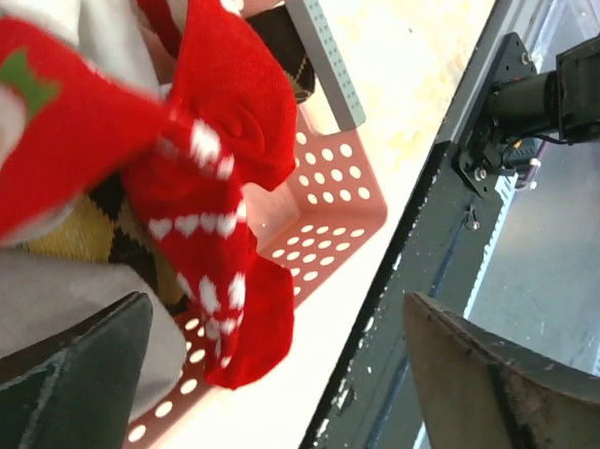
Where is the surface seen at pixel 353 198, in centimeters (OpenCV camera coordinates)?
(3.4, -1.6, 28.9)

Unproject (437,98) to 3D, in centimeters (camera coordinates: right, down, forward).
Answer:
(13.6, -12.5, 44.9)

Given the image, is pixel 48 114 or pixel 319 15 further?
pixel 319 15

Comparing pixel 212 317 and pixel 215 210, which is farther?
pixel 212 317

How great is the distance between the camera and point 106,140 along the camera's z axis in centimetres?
11.0

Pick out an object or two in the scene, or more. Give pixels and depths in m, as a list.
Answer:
- perforated matt plastic basket [328,201]: 0.307 m

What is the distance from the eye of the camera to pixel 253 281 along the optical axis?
0.771 feet

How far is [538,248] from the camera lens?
57.2 centimetres

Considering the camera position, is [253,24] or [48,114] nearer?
[48,114]

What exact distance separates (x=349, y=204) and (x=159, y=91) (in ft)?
0.474

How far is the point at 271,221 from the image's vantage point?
1.040 ft

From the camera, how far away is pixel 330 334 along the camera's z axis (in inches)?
14.15

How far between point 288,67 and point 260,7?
36mm

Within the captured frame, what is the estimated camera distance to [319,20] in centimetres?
24.1

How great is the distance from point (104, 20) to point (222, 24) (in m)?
0.053

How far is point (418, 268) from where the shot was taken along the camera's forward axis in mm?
426

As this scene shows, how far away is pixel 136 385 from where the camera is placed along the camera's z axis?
0.368 feet

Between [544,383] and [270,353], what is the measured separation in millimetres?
157
